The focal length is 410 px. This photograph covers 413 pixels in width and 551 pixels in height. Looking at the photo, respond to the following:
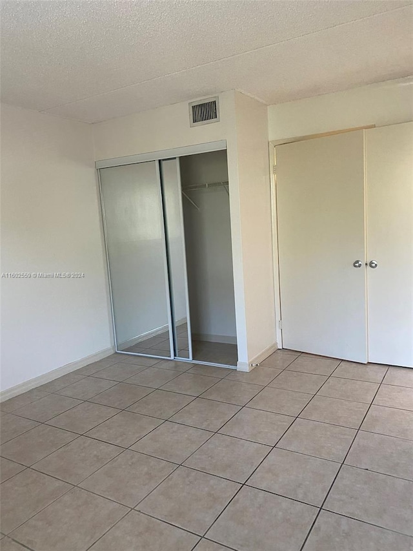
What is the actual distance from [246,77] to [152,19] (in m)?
1.23

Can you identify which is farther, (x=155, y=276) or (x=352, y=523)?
(x=155, y=276)

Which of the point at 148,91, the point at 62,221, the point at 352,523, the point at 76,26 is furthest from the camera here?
the point at 62,221

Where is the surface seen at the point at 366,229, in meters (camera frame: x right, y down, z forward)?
(1.47, -0.42, 3.72)

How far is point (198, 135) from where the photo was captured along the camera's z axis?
3791mm

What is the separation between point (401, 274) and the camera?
3623mm

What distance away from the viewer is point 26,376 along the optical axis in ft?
12.4

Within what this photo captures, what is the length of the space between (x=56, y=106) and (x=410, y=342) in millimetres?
3869

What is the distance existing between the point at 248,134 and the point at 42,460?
3.15 m

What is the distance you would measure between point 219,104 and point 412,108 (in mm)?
1660

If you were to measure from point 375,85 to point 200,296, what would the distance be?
2.85 metres

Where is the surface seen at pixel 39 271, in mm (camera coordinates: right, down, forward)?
(-1592, -37, 3871)

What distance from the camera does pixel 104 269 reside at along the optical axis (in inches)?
182

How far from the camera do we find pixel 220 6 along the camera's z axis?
2189mm

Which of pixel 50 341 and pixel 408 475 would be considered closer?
pixel 408 475

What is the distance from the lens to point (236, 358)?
14.0ft

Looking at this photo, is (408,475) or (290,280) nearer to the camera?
(408,475)

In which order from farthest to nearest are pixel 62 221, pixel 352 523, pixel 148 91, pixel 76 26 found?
pixel 62 221, pixel 148 91, pixel 76 26, pixel 352 523

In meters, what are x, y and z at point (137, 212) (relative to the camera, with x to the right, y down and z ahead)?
(-0.74, -0.68, 4.39)

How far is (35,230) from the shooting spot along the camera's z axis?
383cm

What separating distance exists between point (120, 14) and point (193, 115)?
1.62 meters

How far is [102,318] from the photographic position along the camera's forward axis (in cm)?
460

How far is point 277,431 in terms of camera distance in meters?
2.77
